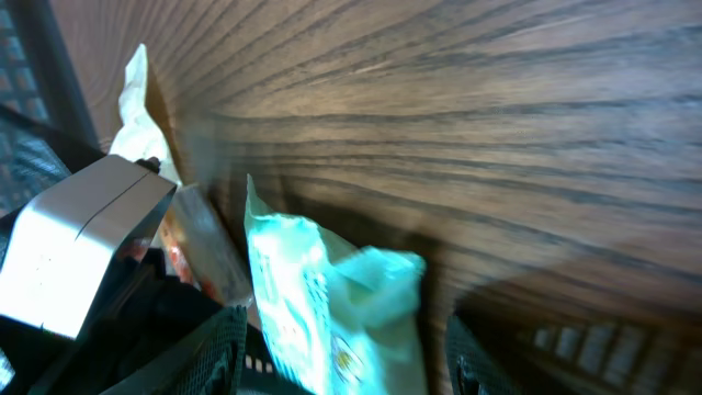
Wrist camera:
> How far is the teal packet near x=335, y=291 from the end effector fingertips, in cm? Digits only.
1.0
